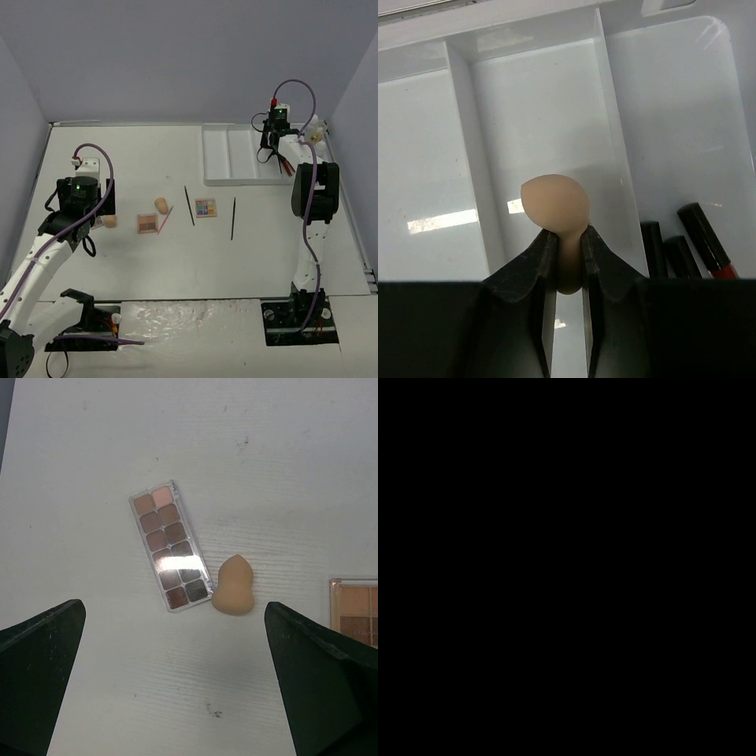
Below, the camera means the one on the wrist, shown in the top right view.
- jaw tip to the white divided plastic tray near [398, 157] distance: 119 millimetres
